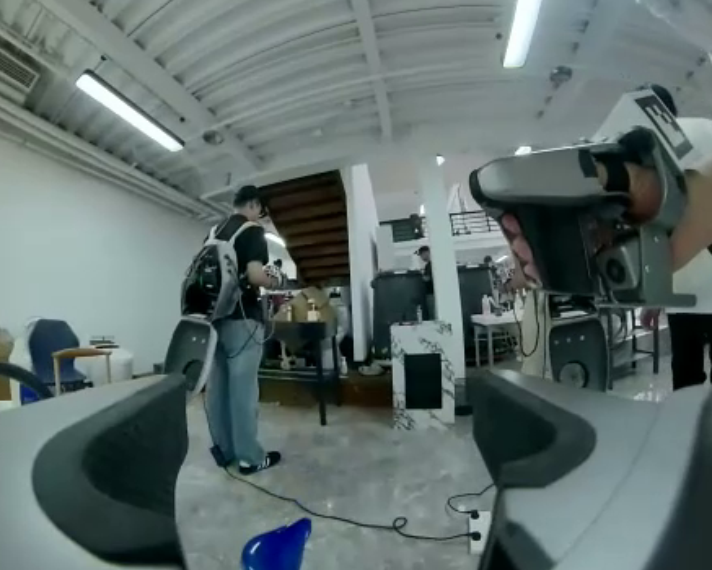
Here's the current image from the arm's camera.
<question>What distance is pixel (281,56) from the camera at? Give it in meters. Answer in a sentence.</question>
<answer>Pixel (281,56) sits about 1.39 m away.</answer>
<question>Report the depth value at pixel (486,72). Give it in meters. Tell me briefly.</question>
<answer>Somewhere near 1.69 m.</answer>
<question>I want the one farther from the camera, pixel (123,220) or pixel (241,235). Answer in a sentence.</question>
<answer>That would be pixel (123,220).</answer>
<question>How far is pixel (528,131) from me, looking through this camera? Give it in meters. Tell me briefly.</question>
<answer>Around 2.16 m.</answer>
<question>Which sits closer to the camera, pixel (334,96) or pixel (331,61), in this frame? Answer in a sentence.</question>
<answer>Pixel (331,61) is closer to the camera.</answer>
